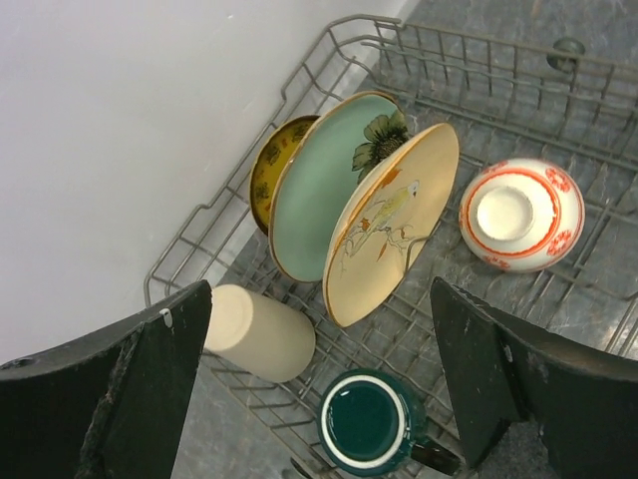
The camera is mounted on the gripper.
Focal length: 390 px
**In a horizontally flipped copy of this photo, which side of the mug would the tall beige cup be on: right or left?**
Right.

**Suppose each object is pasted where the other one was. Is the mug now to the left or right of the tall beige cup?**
Left.

